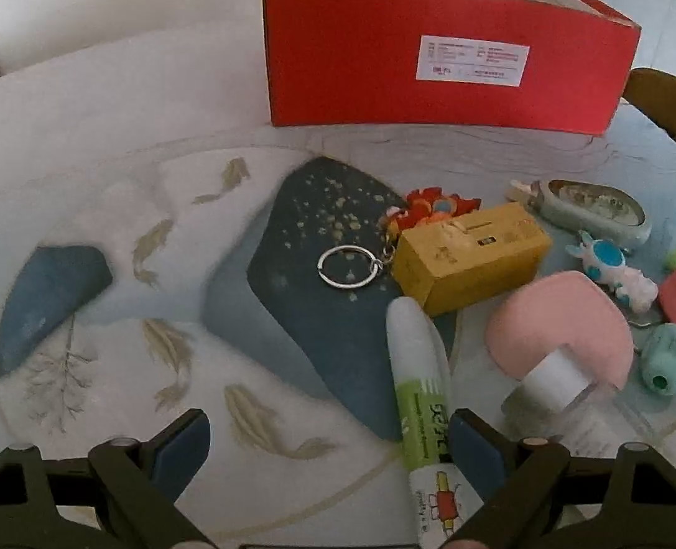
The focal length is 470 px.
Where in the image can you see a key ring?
(347, 267)

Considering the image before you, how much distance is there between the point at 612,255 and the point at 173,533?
0.24 meters

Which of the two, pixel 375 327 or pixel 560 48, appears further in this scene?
pixel 560 48

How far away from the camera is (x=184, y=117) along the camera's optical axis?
344 millimetres

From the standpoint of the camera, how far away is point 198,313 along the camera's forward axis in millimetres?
214

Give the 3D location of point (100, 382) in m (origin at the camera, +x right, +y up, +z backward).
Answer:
(-0.107, -0.048, -0.187)

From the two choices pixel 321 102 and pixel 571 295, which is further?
pixel 321 102

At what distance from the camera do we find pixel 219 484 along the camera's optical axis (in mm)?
160

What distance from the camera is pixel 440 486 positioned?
137 mm

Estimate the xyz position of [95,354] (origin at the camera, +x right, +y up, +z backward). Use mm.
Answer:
(-115, -36, -197)

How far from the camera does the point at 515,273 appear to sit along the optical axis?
21.4cm

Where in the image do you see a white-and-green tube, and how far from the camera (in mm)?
(425, 407), 165 mm

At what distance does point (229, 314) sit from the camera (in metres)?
0.21

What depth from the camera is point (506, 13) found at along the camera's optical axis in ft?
0.85

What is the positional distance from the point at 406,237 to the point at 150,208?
15.9cm

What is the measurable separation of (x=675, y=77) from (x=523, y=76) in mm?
333

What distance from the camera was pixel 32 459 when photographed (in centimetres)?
7.5

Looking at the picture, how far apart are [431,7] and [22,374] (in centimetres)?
31.4

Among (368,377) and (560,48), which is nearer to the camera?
(368,377)

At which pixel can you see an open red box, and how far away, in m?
(447,59), 0.290 m

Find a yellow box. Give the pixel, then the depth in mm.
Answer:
[472, 258], 198 mm
